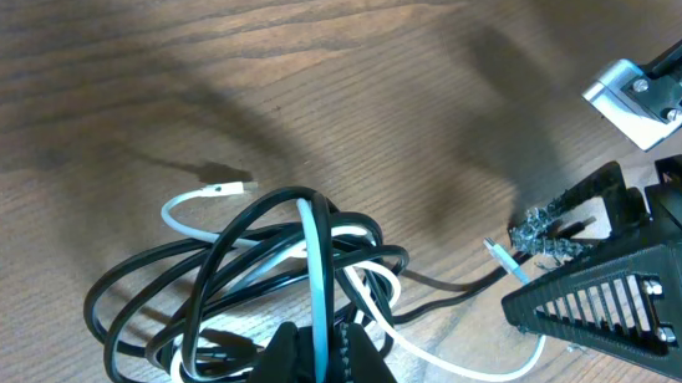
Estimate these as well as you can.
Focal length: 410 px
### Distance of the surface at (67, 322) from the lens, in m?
About 0.192 m.

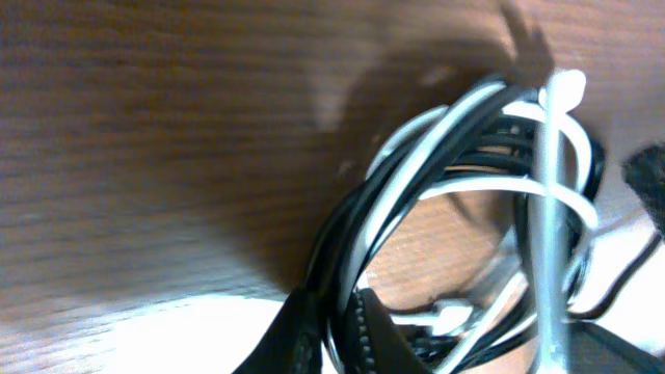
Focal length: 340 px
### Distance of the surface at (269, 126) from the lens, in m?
About 0.074 m.

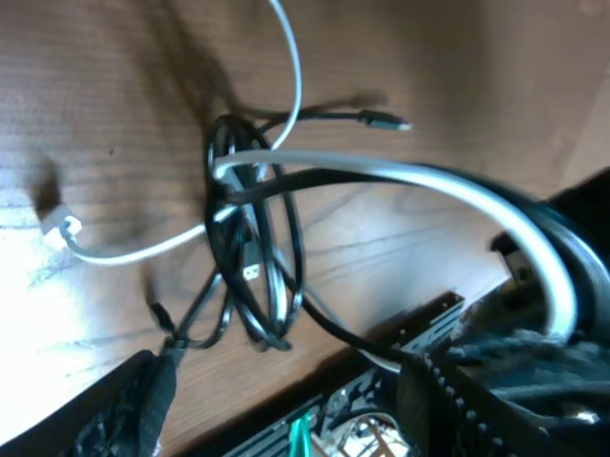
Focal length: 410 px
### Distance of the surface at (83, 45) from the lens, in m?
About 0.163 m.

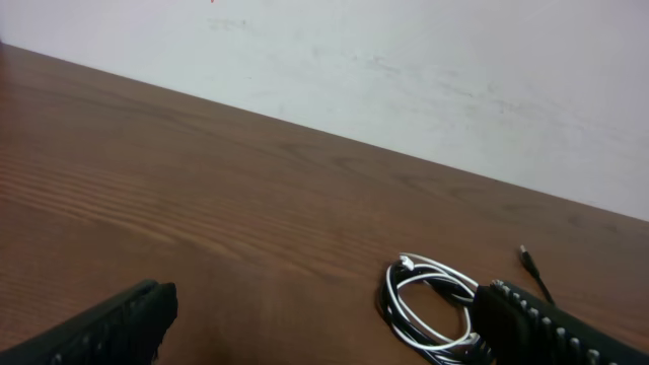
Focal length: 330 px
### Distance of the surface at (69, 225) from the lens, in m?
About 0.290 m.

